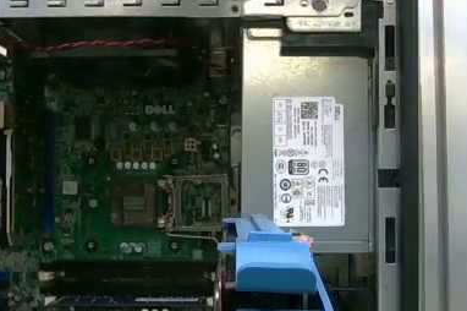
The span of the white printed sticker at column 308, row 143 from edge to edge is 42 millimetres.
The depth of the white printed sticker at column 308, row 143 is 292 millimetres.
